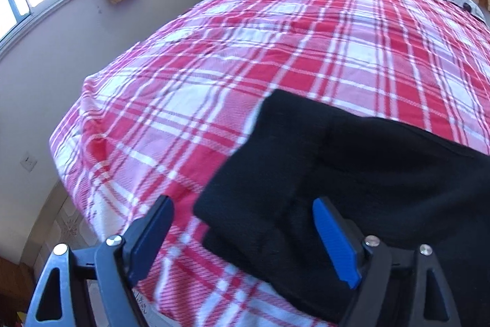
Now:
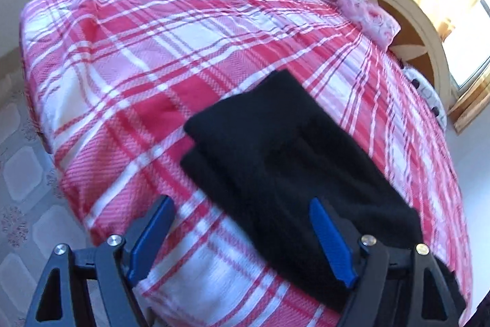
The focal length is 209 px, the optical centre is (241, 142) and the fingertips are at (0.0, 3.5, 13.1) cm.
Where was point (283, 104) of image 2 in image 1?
[284, 135]
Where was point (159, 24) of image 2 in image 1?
[152, 108]
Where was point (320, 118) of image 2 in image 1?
[335, 123]
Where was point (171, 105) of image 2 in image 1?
[184, 189]
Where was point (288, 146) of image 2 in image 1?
[306, 183]
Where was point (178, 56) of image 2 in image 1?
[178, 132]
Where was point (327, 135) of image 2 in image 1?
[353, 138]
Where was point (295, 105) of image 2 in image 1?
[294, 129]
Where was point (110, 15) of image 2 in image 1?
[111, 123]
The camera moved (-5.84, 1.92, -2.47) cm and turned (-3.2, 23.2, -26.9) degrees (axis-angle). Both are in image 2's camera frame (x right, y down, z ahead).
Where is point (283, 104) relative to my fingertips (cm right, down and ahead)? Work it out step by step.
In image 1: (284, 135)
Lens distortion: small
Without the rotation = (284, 135) rotated by (3.2, -23.2, 26.9) degrees = (203, 124)
Parallax in x = 203 - 283 = -80 px
Pixels from centre = 203 - 241 = -38 px
Depth = (focal length * move right - pixels from centre * move ahead) / parallax = (209 * (-5.84) - (-38) * (-2.47)) / (-80) = (-1220.56 - 93.86) / (-80) = -1314.42 / (-80) = 16.4 cm
Right of the camera ~ 3.4 cm
Down from the camera ~ -3.1 cm
From the fingertips = (right, down, depth) - fingertips = (3.4, -3.1, 16.4) - (0.0, 3.5, 13.1) = (3.4, -6.6, 3.3) cm
Between the fingers? no
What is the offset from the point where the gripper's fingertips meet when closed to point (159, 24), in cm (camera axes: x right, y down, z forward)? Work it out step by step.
In image 1: (152, 108)
Lens distortion: too large to triangulate
Depth by eye ~ 19.4 cm
Right of the camera ~ -9.1 cm
Down from the camera ~ -13.2 cm
From the fingertips = (right, down, depth) - fingertips = (-9.1, -13.2, 19.4) - (0.0, 3.5, 13.1) = (-9.1, -16.7, 6.3) cm
Between the fingers? no
